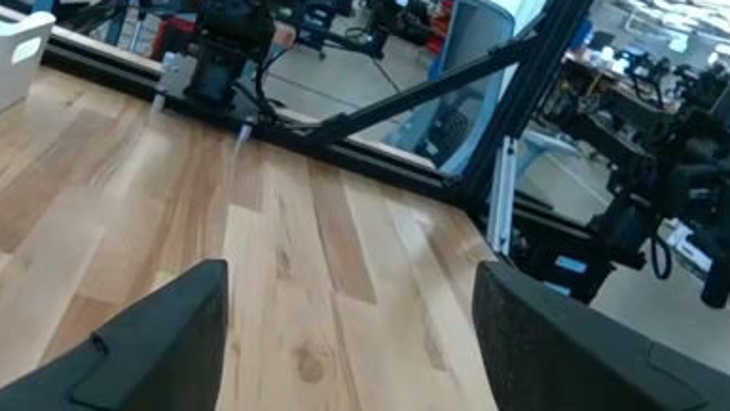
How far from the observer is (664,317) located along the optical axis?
10.694 feet

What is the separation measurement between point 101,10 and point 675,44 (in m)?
3.66

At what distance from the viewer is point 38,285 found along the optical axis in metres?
0.35

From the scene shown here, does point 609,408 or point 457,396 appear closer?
point 609,408

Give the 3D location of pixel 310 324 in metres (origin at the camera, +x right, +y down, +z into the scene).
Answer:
(-0.040, 0.085, 0.438)

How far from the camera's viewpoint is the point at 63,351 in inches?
12.40

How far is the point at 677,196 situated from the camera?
83.8cm

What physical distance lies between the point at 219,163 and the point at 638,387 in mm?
589

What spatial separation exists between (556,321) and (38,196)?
0.44 metres

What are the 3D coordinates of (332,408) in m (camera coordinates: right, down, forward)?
(-0.020, 0.121, 0.371)

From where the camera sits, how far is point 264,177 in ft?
2.12

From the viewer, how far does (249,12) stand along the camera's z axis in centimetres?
66.5

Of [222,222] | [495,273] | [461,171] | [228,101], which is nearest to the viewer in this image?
[495,273]

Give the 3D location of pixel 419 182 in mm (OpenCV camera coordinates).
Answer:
(69, -30, 811)

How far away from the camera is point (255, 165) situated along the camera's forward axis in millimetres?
668

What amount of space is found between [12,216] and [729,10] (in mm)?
4694

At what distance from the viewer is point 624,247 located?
901 mm

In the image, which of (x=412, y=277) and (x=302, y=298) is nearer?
(x=302, y=298)

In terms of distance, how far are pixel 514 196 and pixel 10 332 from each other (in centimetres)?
68.7

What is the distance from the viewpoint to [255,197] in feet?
1.94

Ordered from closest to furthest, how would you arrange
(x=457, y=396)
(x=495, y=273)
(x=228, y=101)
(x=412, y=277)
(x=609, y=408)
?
(x=609, y=408) → (x=495, y=273) → (x=457, y=396) → (x=412, y=277) → (x=228, y=101)

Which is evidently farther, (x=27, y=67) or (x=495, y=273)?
(x=27, y=67)

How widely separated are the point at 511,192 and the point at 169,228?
1.489ft
